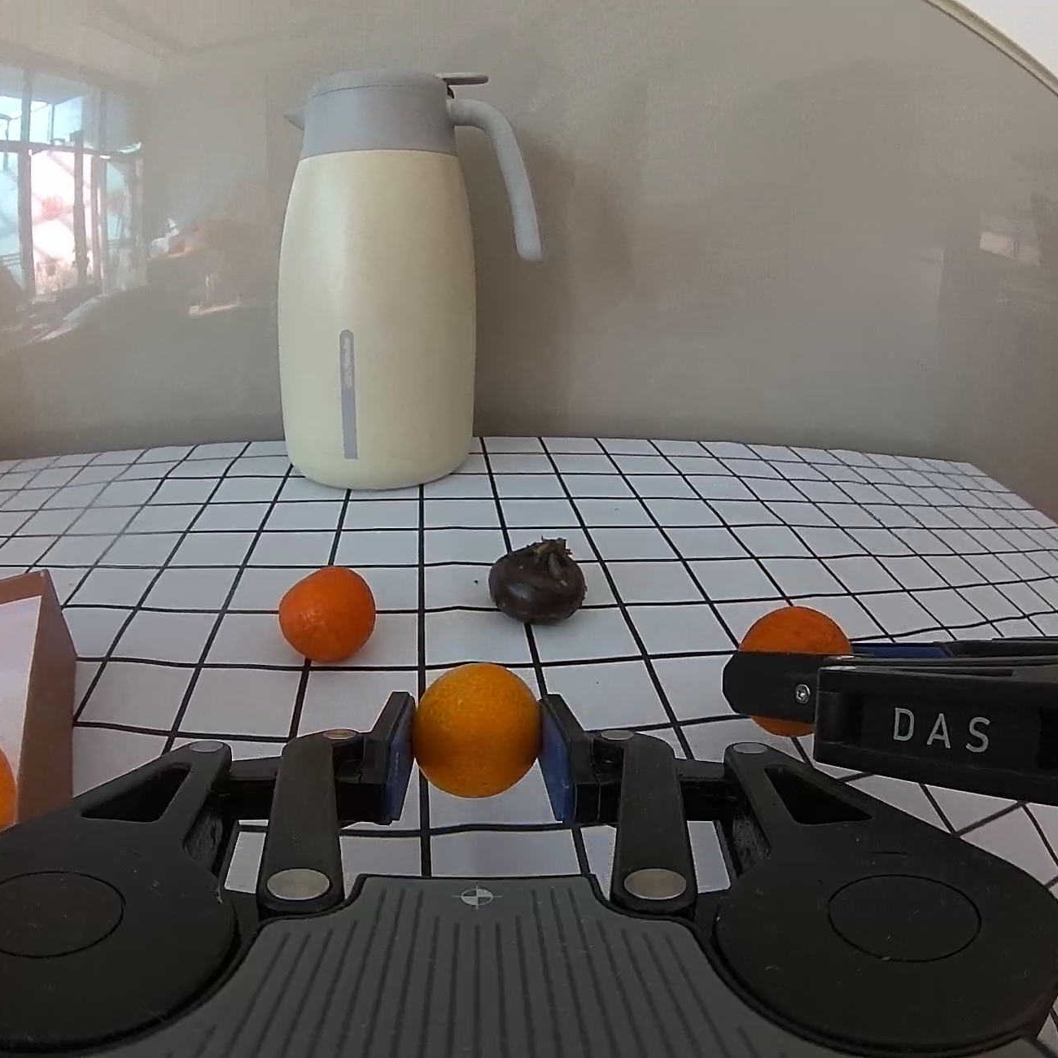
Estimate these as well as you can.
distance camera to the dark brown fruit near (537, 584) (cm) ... 26
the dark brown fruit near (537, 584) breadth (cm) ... 4
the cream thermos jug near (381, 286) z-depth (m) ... 0.33
